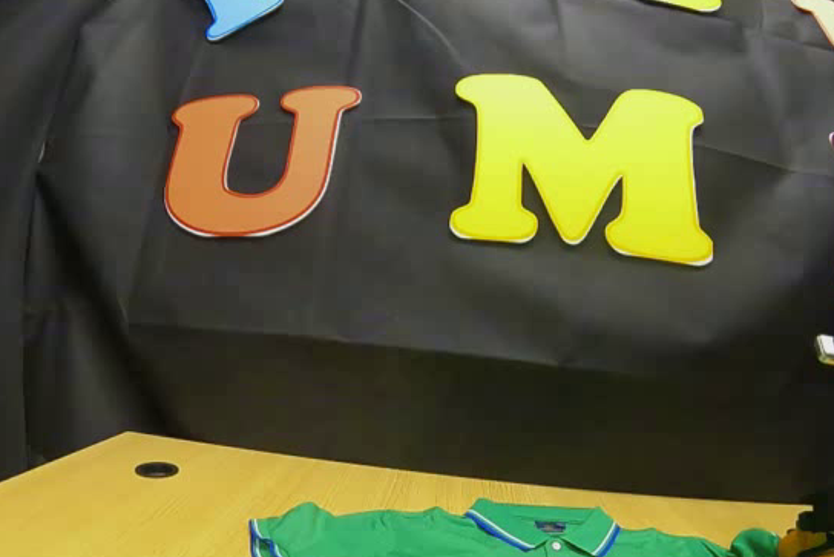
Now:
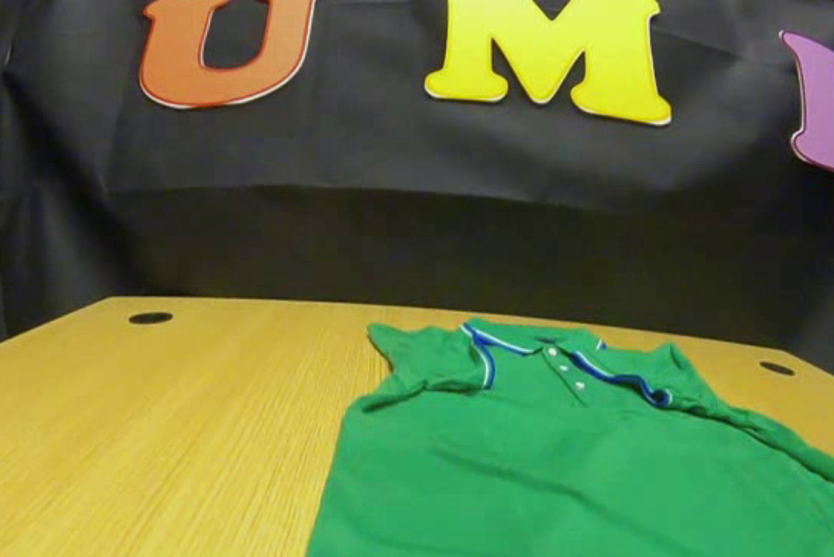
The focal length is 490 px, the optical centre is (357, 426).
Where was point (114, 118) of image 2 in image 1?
[138, 240]
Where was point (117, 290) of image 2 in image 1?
[136, 425]
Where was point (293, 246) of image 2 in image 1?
[307, 401]
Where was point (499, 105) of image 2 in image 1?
[527, 247]
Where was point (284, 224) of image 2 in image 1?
[299, 378]
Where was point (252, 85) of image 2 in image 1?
[273, 215]
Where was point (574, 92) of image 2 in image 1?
[608, 229]
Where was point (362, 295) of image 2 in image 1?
[376, 458]
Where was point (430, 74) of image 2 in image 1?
[456, 209]
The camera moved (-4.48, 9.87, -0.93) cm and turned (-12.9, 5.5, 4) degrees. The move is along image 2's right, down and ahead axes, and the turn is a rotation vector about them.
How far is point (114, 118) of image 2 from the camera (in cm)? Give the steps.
In image 1: (138, 240)
Lens distortion: too large to triangulate
Estimated depth ~ 50.7 cm
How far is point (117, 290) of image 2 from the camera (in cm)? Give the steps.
In image 1: (136, 425)
Lens distortion: too large to triangulate
Estimated depth ~ 64.3 cm
